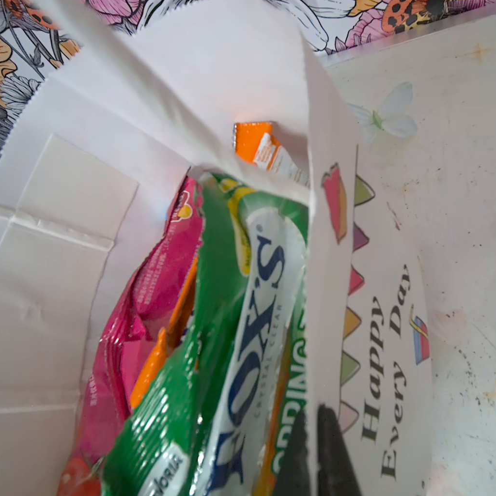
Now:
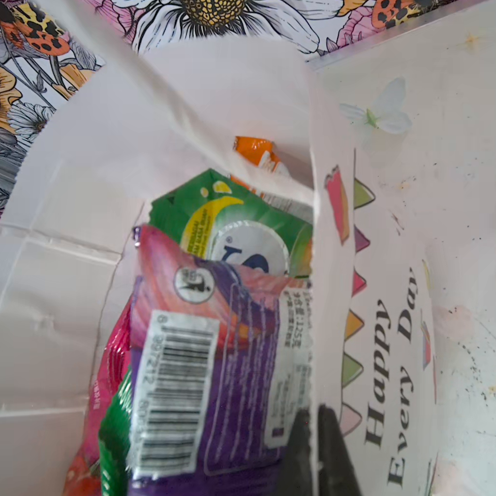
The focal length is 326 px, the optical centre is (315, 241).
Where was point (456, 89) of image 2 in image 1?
[462, 97]
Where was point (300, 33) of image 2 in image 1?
[309, 30]
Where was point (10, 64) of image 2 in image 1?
[7, 34]
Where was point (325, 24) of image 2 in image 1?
[336, 23]
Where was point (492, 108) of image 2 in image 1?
out of view
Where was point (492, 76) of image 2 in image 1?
out of view
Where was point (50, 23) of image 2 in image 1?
out of view
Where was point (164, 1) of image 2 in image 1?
out of view
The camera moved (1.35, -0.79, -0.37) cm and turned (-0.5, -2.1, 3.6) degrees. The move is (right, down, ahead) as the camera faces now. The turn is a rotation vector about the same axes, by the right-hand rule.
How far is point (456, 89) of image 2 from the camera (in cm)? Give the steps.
Same point in image 1: (462, 97)
Lens distortion: small, but non-square pixels can throw off triangulation
Depth by eye ≈ 38.9 cm
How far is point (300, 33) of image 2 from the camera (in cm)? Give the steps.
Same point in image 1: (309, 30)
Lens distortion: small, but non-square pixels can throw off triangulation
Depth by eye ≈ 48.3 cm
